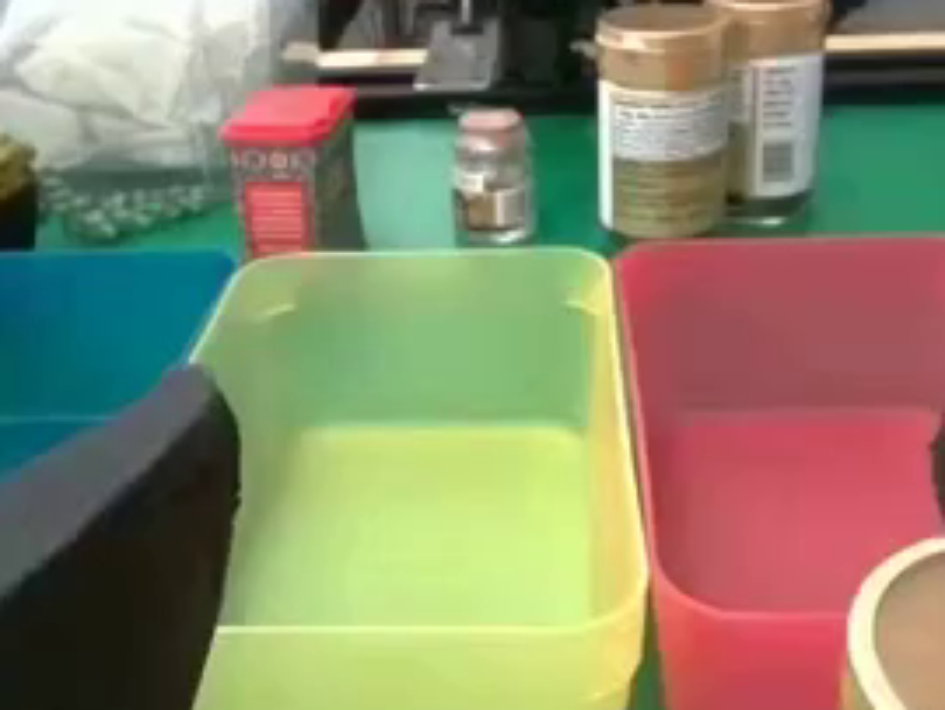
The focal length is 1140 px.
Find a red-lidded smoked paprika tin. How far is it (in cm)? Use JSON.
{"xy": [285, 134], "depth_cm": 49.7}
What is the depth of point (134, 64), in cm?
60.2
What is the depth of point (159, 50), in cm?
60.2
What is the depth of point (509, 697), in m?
0.256
